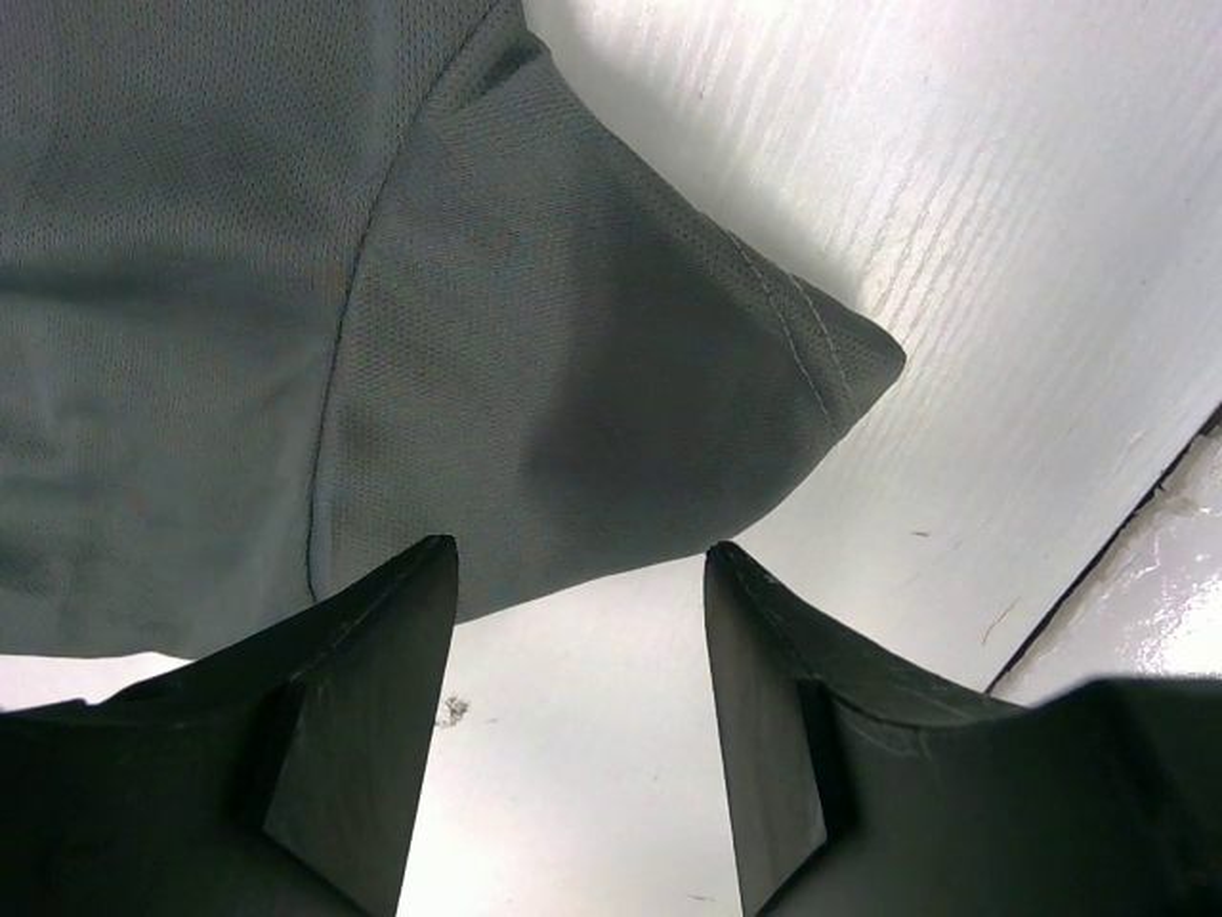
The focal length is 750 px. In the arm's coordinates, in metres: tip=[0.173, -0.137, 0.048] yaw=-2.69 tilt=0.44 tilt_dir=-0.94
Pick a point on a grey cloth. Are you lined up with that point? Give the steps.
Grey cloth: at (346, 295)
Spot straight below the gripper: (593, 480)
Offset right in the picture ≈ -0.055 m
Offset up in the picture ≈ 0.043 m
Picture right, in the arm's axes = (cos(yaw), sin(yaw)) = (cos(-2.69), sin(-2.69)) = (-0.900, -0.436)
Picture up, in the arm's axes = (-sin(yaw), cos(yaw)) = (0.436, -0.900)
Move = offset right × picture right + offset up × picture up = -0.055 × (-0.900, -0.436) + 0.043 × (0.436, -0.900) = (0.068, -0.015) m
Goal = tip + move = (0.173, -0.137) + (0.068, -0.015) = (0.241, -0.152) m
Distance to move = √(0.068² + (-0.015)²) = 0.070 m
Lined up (within 0.02 m)? 0.070 ≥ 0.02, so no
